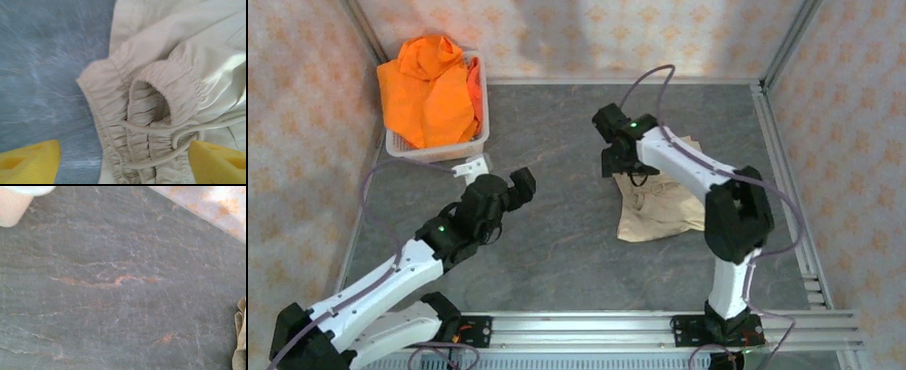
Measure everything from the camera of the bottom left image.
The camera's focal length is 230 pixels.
Q: At what distance from the camera does pixel 92,331 appear?
A: 28.6 centimetres
Q: At what distance from the camera does pixel 11,341 appear?
A: 24.0 centimetres
Q: At what distance from the camera does pixel 200,358 appear?
A: 34.0 centimetres
Q: At what distance from the camera does pixel 176,239 appear?
A: 46.4 centimetres
Q: At what distance from the camera does pixel 77,237 appear?
A: 35.2 centimetres
Q: At what distance from the camera does pixel 148,192 appear?
A: 50.5 centimetres
Q: Pixel 7,216: more than 60 centimetres from the lens or not? Return a boolean.
A: false
Q: Kindly provide the distance between pixel 92,331 and pixel 77,237.
A: 15.0 centimetres
